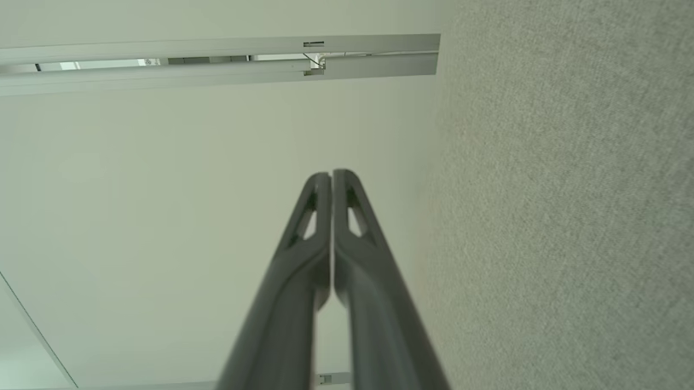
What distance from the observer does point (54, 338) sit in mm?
1124

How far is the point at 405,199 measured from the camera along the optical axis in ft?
3.016

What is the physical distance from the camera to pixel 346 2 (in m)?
0.657

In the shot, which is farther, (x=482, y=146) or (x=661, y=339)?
(x=482, y=146)

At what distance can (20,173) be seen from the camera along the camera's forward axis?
0.796 m

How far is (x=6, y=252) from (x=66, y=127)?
1.341ft

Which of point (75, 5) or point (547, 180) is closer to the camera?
point (547, 180)

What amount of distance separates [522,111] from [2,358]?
1.468 metres

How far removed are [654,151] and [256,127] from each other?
0.692m

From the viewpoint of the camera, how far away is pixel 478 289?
0.342m

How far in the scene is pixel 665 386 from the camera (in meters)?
0.176

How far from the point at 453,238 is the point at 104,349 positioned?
1158 mm

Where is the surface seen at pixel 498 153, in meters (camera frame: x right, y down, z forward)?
(0.103, -0.029, 0.294)

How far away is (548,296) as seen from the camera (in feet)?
0.808

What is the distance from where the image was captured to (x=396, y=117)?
31.31 inches

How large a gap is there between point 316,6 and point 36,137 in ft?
1.946

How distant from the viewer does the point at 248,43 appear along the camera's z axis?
687 millimetres

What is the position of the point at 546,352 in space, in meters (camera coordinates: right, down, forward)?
(0.112, 0.088, 0.254)

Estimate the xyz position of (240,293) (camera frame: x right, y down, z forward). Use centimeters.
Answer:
(-26.6, 24.5, 106.4)

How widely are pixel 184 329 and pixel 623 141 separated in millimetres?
1164

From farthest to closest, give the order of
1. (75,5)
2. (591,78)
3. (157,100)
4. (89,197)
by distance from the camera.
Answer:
(89,197)
(157,100)
(75,5)
(591,78)

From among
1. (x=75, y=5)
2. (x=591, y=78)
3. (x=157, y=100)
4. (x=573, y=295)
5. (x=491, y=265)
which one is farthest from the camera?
(x=157, y=100)

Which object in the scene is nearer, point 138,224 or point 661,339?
point 661,339
